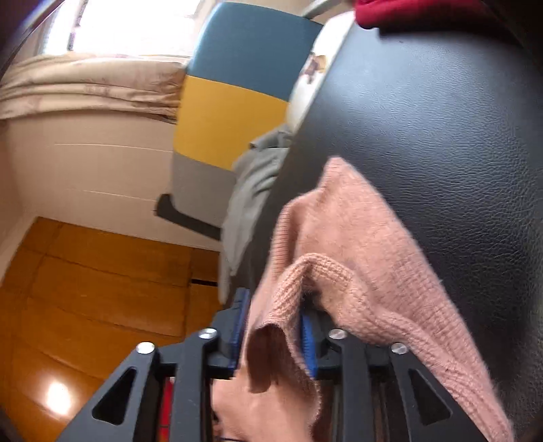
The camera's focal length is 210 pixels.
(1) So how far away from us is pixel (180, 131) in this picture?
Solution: approximately 78.5 cm
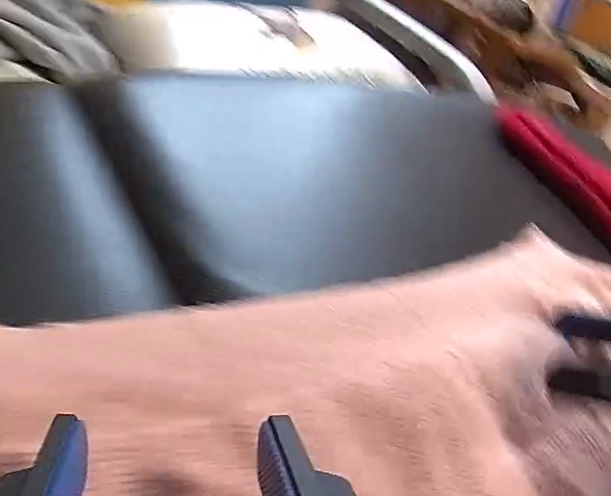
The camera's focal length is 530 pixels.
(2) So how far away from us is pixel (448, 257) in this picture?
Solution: approximately 35.6 cm
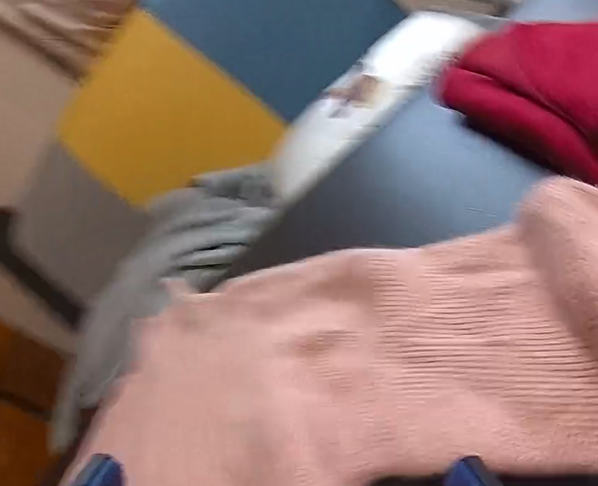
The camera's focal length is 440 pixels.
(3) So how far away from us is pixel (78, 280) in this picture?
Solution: approximately 109.6 cm
